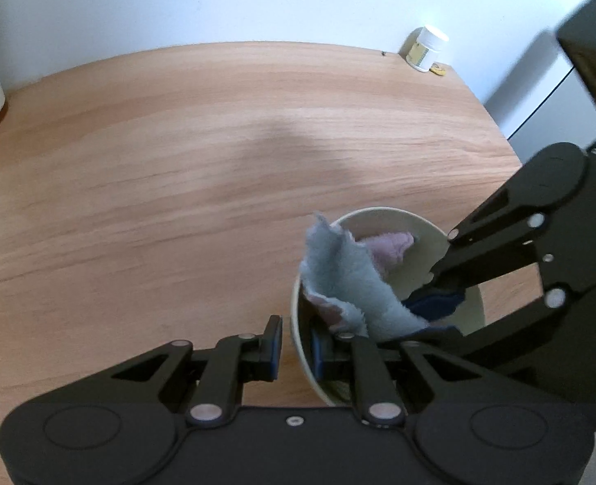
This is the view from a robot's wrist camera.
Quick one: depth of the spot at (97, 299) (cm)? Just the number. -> 17.5
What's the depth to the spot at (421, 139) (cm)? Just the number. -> 32.8
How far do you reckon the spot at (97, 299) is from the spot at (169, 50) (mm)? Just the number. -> 287
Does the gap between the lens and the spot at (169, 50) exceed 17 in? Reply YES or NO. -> NO.
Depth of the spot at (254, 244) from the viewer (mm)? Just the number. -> 222
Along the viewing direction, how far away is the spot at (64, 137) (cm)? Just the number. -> 21.1
